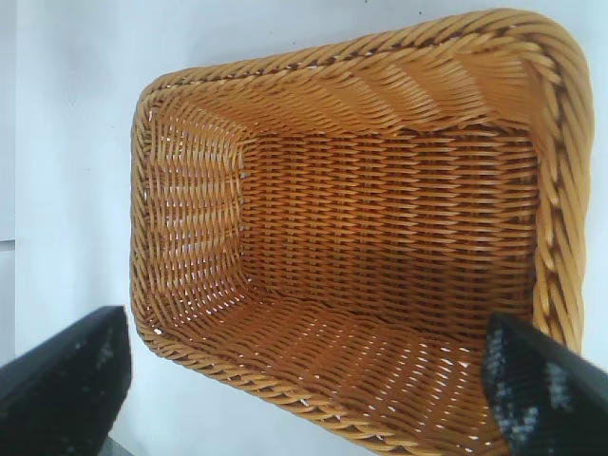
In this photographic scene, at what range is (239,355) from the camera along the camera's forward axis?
299 mm

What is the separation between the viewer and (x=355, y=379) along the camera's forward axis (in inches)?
10.41

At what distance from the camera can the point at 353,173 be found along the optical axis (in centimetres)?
31.6

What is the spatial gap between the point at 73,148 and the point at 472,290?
474 mm

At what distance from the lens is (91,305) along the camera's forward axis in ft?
1.826

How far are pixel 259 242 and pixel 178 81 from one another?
0.434 ft

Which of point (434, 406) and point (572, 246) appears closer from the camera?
point (572, 246)

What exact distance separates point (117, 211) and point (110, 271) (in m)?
0.068

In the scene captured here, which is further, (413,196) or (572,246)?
(413,196)

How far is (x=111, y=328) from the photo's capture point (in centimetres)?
10.8

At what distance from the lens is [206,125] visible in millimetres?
348

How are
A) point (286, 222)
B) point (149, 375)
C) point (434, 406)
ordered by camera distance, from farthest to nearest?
point (149, 375), point (286, 222), point (434, 406)

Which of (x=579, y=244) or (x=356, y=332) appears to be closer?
(x=579, y=244)

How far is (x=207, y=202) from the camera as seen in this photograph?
37.0 cm

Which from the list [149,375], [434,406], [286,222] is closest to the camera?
[434,406]

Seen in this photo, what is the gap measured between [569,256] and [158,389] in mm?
428

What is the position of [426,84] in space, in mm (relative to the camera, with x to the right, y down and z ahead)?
(55, -66, 230)

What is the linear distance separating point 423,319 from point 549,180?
144 mm

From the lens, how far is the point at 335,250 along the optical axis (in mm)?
328

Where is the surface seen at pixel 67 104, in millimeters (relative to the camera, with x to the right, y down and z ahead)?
(-275, -136, 555)

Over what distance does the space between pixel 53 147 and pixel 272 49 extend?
1.175 feet

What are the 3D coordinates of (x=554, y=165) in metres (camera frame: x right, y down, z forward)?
(0.085, -0.020, 0.169)

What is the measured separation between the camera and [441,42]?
195 mm
